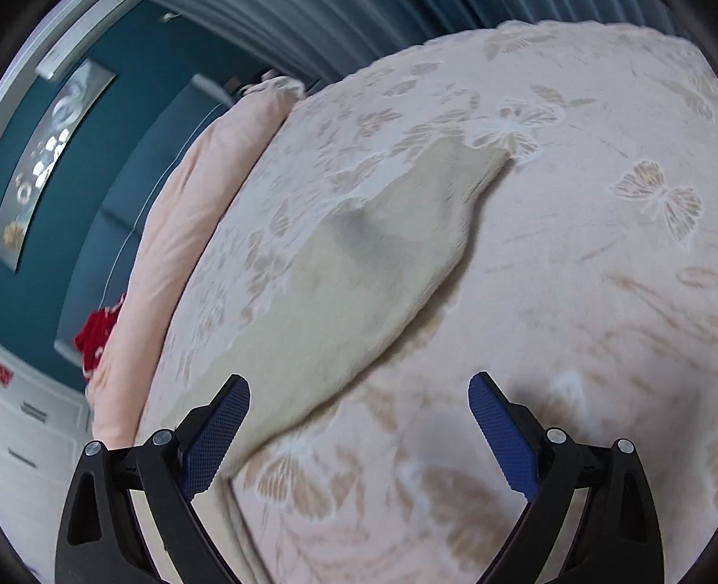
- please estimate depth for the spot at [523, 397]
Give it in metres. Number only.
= 0.120
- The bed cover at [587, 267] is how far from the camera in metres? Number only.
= 0.121
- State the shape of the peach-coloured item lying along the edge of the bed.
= It is long and roughly cylindrical, like a bolster.
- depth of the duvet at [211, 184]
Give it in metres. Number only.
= 0.850
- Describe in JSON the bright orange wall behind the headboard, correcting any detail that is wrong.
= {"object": "wall", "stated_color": "bright orange", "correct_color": "dark teal"}
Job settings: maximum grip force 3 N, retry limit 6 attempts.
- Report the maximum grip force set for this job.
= 3 N
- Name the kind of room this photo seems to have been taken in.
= It appears to be a bedroom.
